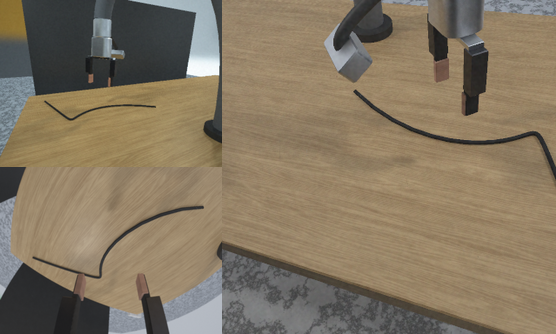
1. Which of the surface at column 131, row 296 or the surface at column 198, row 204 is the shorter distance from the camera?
the surface at column 198, row 204
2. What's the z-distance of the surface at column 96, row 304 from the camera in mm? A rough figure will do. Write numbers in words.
six hundred fifty-nine millimetres
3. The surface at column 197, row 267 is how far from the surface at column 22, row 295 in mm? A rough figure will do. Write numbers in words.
seven hundred fifty millimetres
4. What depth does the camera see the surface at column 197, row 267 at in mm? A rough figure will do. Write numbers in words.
two hundred fifty-six millimetres
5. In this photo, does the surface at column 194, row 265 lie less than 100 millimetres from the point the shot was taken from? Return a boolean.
false
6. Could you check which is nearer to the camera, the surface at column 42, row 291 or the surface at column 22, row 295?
the surface at column 22, row 295
